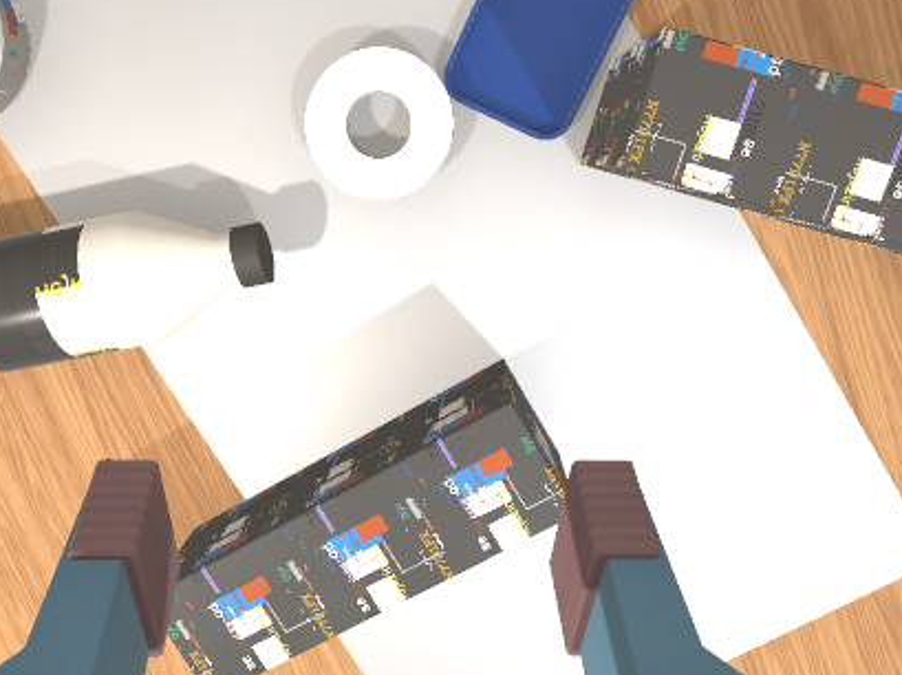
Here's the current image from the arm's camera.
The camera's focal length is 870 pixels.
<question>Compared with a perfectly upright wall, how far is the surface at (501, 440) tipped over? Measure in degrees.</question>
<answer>90</answer>
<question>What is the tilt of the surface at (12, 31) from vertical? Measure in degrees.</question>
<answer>1</answer>
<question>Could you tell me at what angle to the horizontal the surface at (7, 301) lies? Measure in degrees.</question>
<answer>7</answer>
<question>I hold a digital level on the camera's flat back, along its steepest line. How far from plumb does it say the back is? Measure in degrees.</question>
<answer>78</answer>
